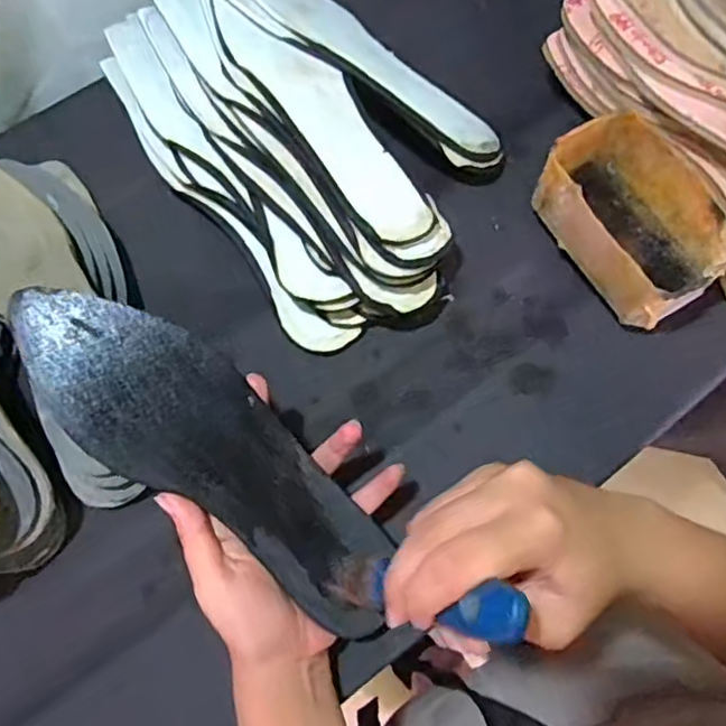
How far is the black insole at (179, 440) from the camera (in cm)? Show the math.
Edges: (11, 295), (378, 561)
Real size ≈ 23.6 cm
Size in pixels = √((378 - 11)² + (561 - 295)²) = 453 px
Focal length ≈ 660 px
Depth = focal length × real size / size in pixels = 660 × 23.6 / 453 = 34.4 cm
